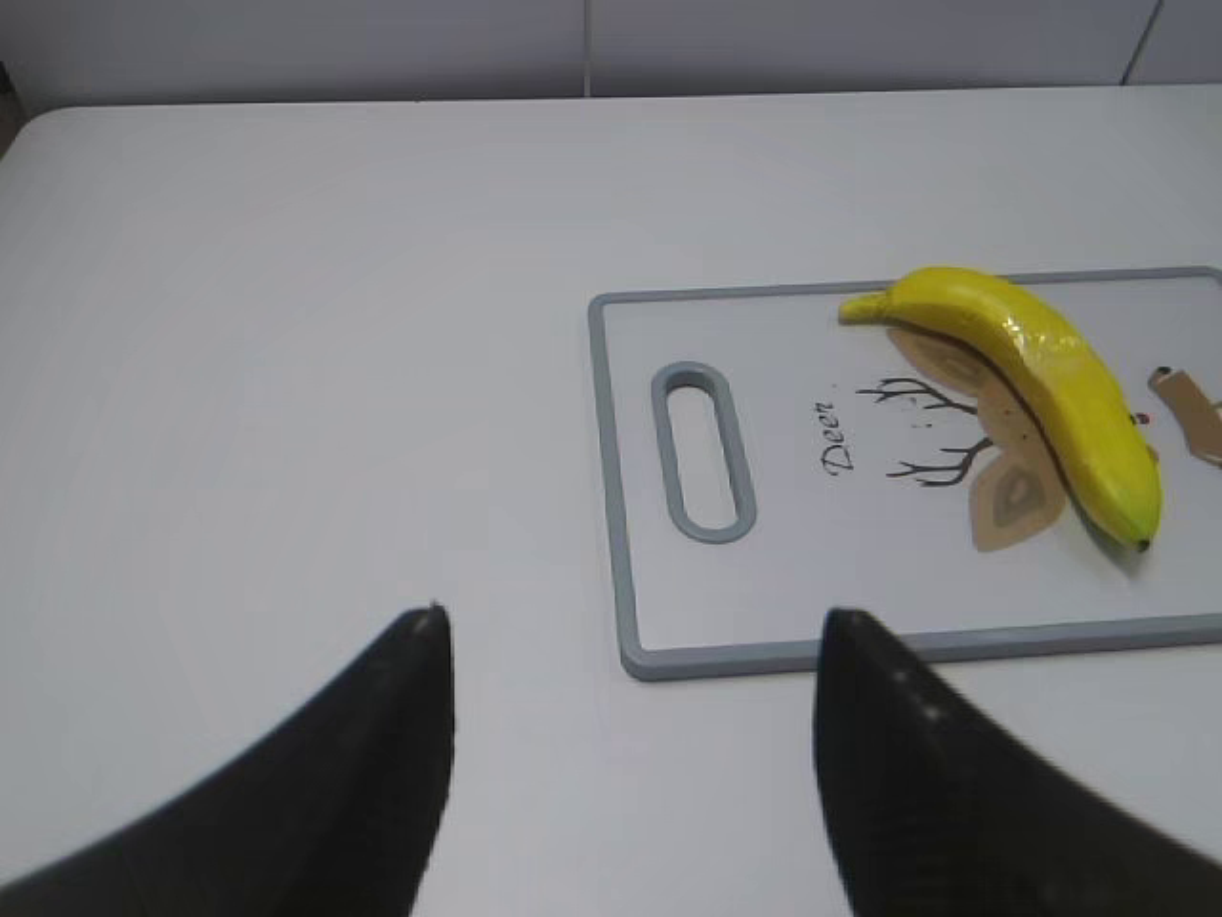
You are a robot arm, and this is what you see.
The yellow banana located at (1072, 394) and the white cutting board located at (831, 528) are 129 millimetres apart.
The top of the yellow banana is 35 millimetres above the table.
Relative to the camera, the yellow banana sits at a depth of 431 millimetres.
